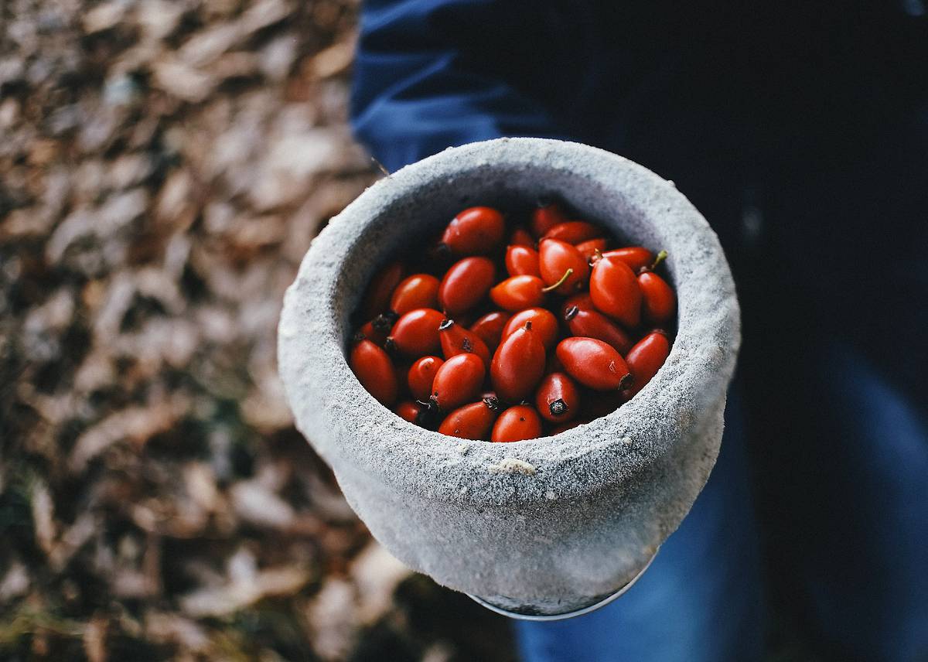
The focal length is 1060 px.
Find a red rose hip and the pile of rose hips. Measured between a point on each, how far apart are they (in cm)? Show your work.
Red rose hip: pixel (518, 365), depth ~ 27.7 cm
Pile of rose hips: pixel (514, 328), depth ~ 28.5 cm
Offset in the image plane ~ 1.0 cm
Depth offset = 28.5 - 27.7 = 0.8 cm
Distance = sqrt(offset in the image plane**2 + depth offset**2) = sqrt(1.0**2 + 0.8**2) = 1.3 cm
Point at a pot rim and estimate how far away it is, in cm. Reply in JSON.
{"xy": [527, 457], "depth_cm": 25.8}
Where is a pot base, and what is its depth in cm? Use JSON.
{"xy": [565, 615], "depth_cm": 33.8}
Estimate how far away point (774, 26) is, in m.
0.398
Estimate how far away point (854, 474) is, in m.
0.415
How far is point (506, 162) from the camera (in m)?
0.311
